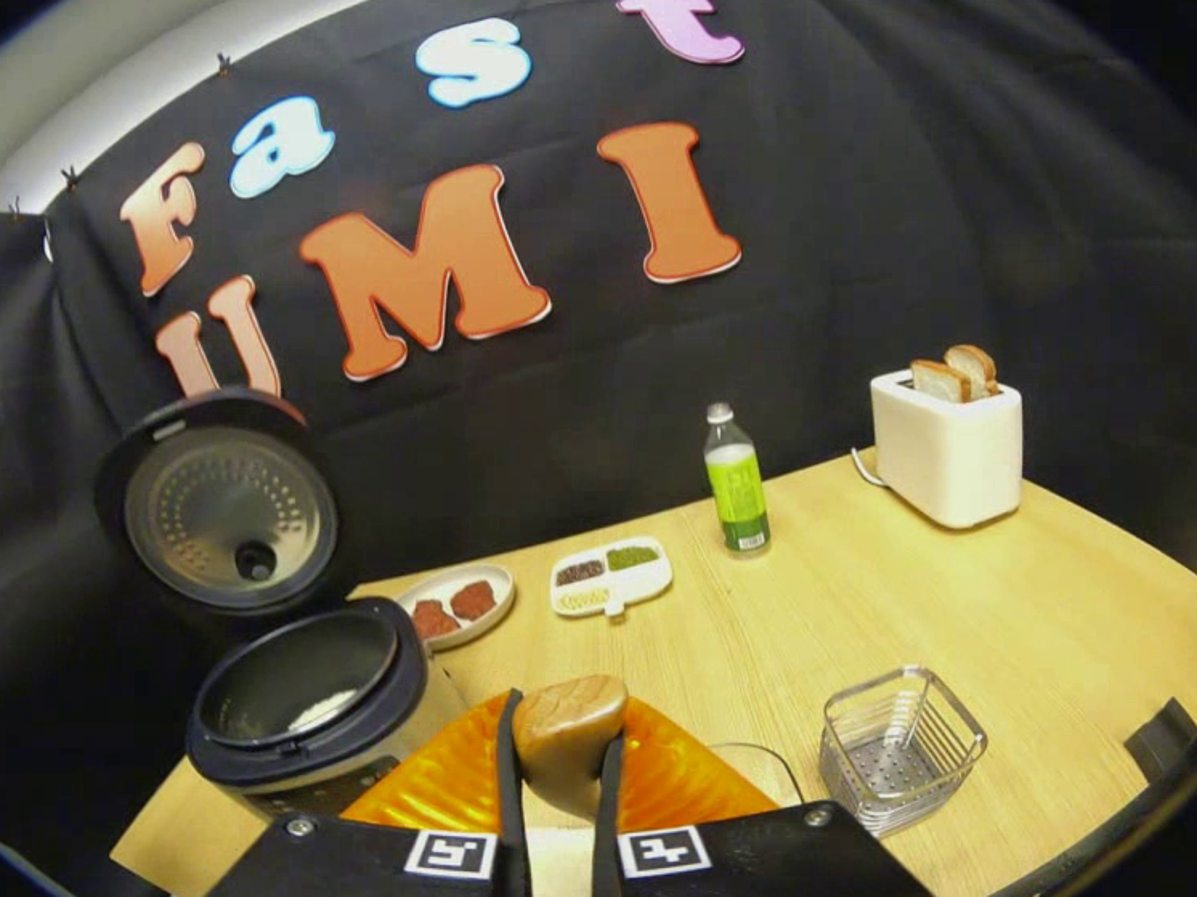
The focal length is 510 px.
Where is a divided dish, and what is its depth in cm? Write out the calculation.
Pixel: (612, 576)
Edges: (550, 598), (671, 561)
Apparent size = √((671 - 550)² + (598 - 561)²) = 127 px
Real size ≈ 17.3 cm
Distance = focal length · real size / apparent size = 510 · 17.3 / 127 = 69.5 cm
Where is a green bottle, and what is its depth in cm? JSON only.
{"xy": [735, 482], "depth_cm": 59.2}
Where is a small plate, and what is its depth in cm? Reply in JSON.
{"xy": [458, 605], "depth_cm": 72.7}
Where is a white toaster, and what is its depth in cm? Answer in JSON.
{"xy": [949, 440], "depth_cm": 43.7}
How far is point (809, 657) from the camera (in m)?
0.406
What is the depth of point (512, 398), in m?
0.845
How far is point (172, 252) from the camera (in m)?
0.777
